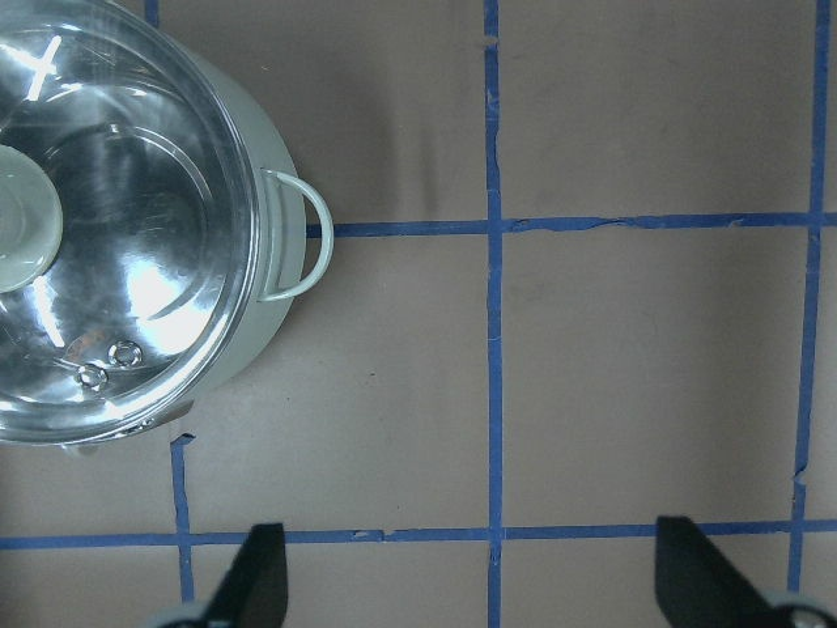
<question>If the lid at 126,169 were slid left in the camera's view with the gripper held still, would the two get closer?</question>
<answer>no</answer>
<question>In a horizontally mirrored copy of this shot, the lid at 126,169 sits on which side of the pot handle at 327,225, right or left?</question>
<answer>right</answer>
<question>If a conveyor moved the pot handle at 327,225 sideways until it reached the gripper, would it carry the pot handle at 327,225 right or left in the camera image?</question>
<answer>right</answer>
